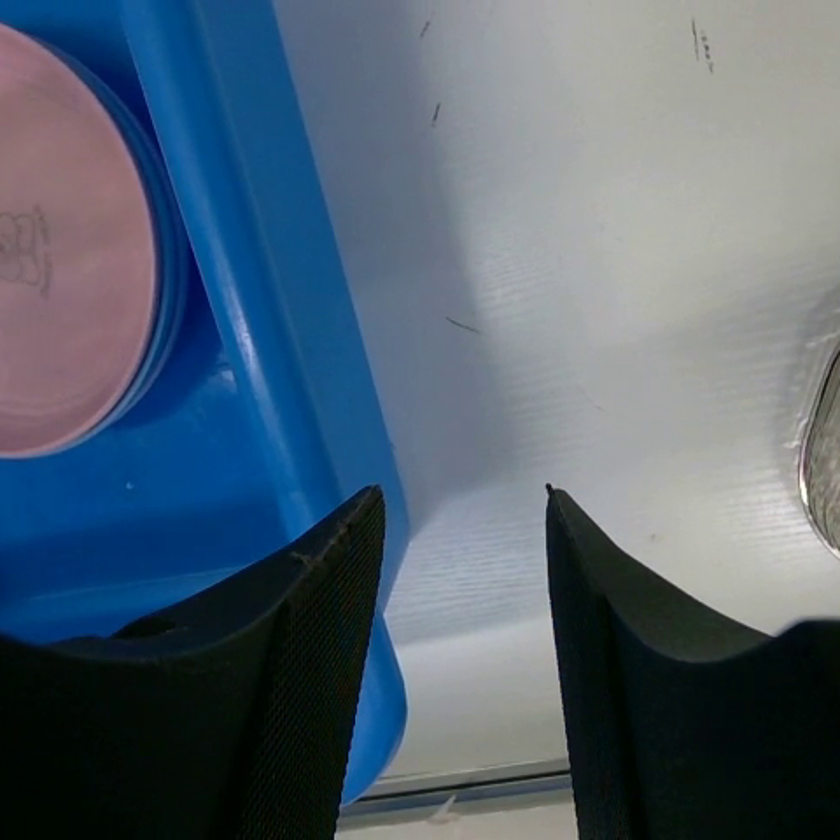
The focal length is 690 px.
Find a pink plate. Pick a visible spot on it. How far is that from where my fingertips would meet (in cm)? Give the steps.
Where the fingertips would meet: pixel (462, 503), depth ≈ 14.9 cm
Pink plate: pixel (37, 279), depth ≈ 33.2 cm
Forward = object depth - fingertip depth = 33.2 - 14.9 = 18.3 cm
Right of the fingertips ≈ -21.5 cm
Down from the fingertips ≈ -8.5 cm
Distance = √(forward² + right² + down²) = √(18.3² + (-21.5)² + (-8.5)²) = 29.5 cm
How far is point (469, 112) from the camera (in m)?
0.309
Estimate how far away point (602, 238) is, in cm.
31.1
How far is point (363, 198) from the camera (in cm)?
32.5
